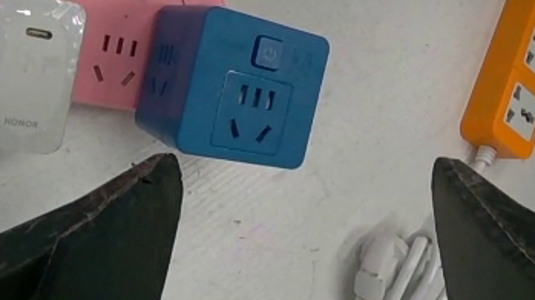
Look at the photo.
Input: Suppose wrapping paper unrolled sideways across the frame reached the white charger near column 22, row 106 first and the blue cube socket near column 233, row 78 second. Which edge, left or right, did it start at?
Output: left
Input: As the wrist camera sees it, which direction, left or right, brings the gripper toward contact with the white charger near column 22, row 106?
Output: left
